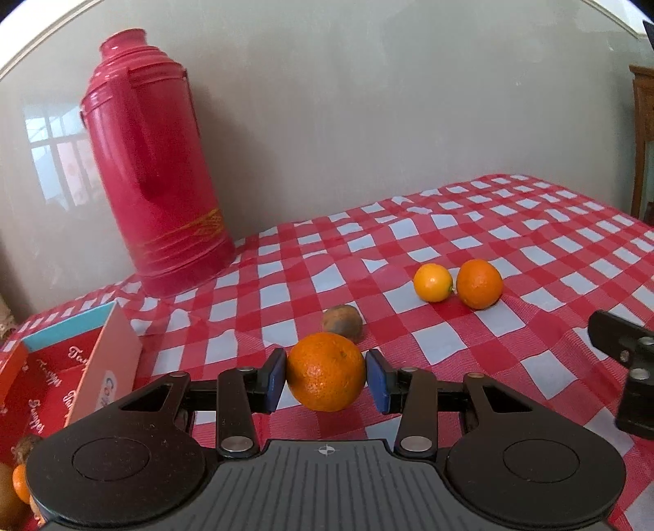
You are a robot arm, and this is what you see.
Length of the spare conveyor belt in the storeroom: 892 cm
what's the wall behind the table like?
It's a plain, shiny grey wall.
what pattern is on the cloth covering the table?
red and white checks
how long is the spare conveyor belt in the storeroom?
The spare conveyor belt is 892 cm long.
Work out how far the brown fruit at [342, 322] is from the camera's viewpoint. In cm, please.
20.9cm
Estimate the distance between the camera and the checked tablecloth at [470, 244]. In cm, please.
30.6cm
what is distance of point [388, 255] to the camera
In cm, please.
32.1cm
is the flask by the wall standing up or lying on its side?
It's standing upright.
